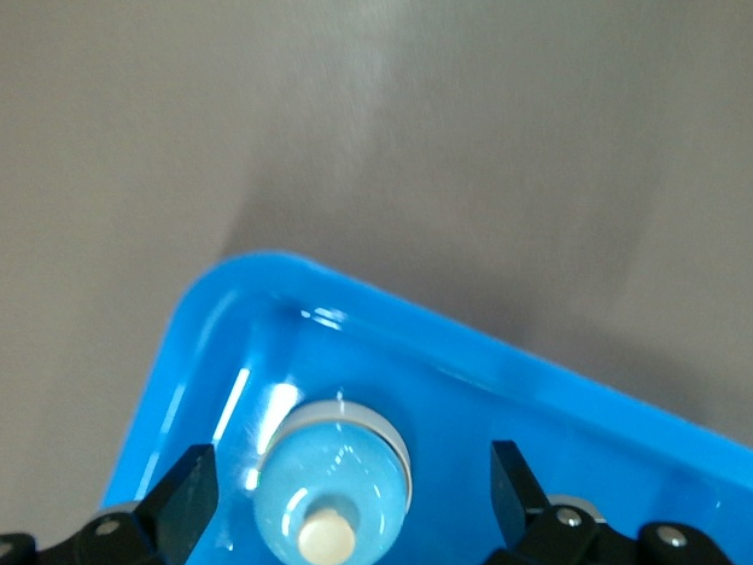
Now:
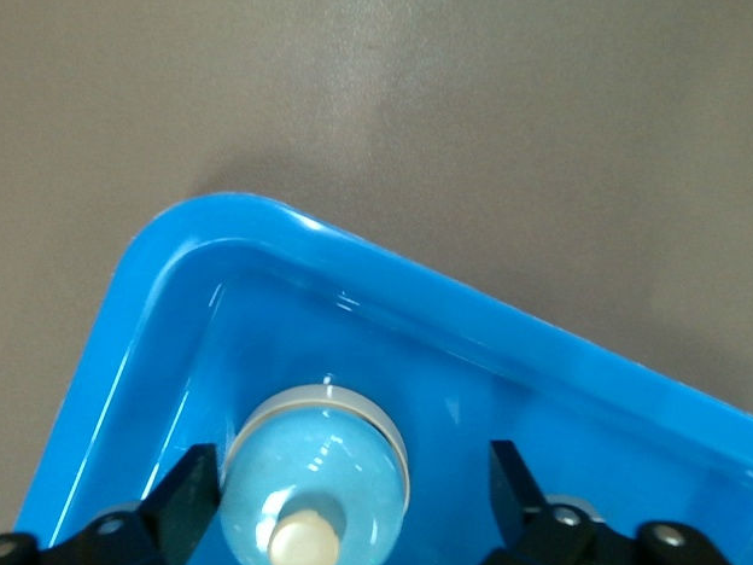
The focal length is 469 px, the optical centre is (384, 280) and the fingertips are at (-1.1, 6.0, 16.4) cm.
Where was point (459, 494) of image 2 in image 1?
[455, 488]
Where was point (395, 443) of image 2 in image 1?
[398, 449]
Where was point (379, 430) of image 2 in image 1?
[384, 439]
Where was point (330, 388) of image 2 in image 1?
[342, 404]
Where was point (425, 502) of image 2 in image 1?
[425, 496]
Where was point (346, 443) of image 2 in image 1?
[356, 451]
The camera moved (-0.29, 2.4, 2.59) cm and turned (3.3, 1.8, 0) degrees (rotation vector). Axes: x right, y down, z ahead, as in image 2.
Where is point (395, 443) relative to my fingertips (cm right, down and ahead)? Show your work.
Match in image 1: (398, 449)
Lens distortion: small
Corrected for the turn = (398, 449) rotated by (-3.3, -1.8, 0) degrees = (383, 480)
Parallax in y = 480 − 443 = 37 px
Pixels from centre = 480 − 280 = 200 px
Depth = (focal length × move down − pixels from centre × move ahead) / parallax = (469 × 2.4 − 200 × 2.59) / 37 = (1125.6 − 518) / 37 = 607.6 / 37 = 16.4 cm
Right of the camera = (x − centre x) × depth / focal length = (395 − 384) × 16.4 / 469 = 0.4 cm
Down from the camera = (y − centre y) × depth / focal length = (443 − 280) × 16.4 / 469 = 5.7 cm
Offset = (right, down, depth) − fingertips = (0.4, 5.7, 16.4) − (-1.1, 6.0, 16.4) = (1.5, -0.3, 0.0) cm
Between the fingers? yes
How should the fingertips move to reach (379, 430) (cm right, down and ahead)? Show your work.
Match in image 1: (384, 439)
Lens distortion: small
Corrected for the turn = (384, 439) rotated by (-3.3, -1.8, 0) degrees = (369, 470)
Parallax in y = 470 − 430 = 40 px
Pixels from centre = 470 − 280 = 190 px
Depth = (focal length × move down − pixels from centre × move ahead) / parallax = (469 × 2.4 − 190 × 2.59) / 40 = (1125.6 − 492.1) / 40 = 633.5 / 40 = 15.8 cm
Right of the camera = (x − centre x) × depth / focal length = (379 − 384) × 15.8 / 469 = -0.2 cm
Down from the camera = (y − centre y) × depth / focal length = (430 − 280) × 15.8 / 469 = 5.1 cm
Offset = (right, down, depth) − fingertips = (-0.2, 5.1, 15.8) − (-1.1, 6.0, 16.4) = (0.9, -0.9, -0.6) cm
Between the fingers? yes
